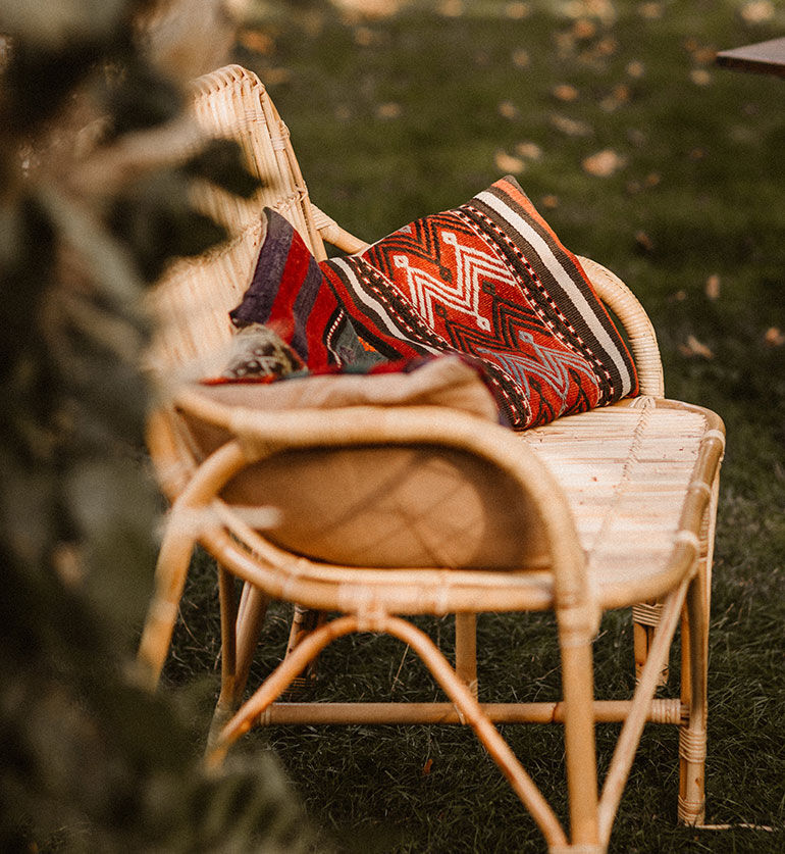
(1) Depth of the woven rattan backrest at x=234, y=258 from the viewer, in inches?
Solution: 73.0in or so.
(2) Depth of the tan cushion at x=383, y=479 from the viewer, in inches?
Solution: 58.0in or so.
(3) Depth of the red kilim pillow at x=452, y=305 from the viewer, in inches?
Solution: 79.4in or so.
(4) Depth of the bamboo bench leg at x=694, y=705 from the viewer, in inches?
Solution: 70.8in or so.
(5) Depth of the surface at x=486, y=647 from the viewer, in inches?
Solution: 86.2in or so.
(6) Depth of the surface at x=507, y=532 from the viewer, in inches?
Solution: 59.1in or so.
